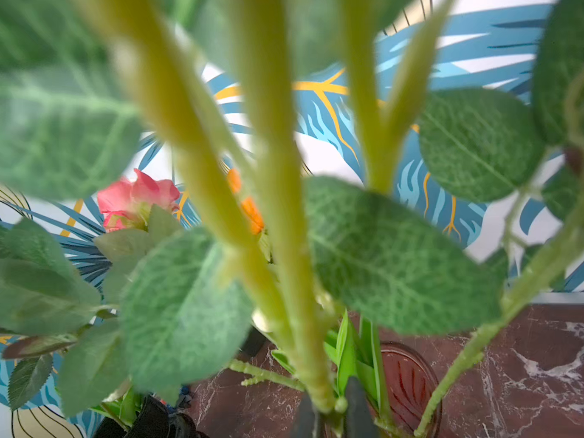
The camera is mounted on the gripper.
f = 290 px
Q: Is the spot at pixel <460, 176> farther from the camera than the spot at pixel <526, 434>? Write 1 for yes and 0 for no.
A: 0
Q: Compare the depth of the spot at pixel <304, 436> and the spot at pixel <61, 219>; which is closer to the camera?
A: spot at pixel <304, 436>
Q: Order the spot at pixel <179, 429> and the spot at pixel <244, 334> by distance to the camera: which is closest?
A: spot at pixel <244, 334>
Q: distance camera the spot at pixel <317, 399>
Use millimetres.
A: 78
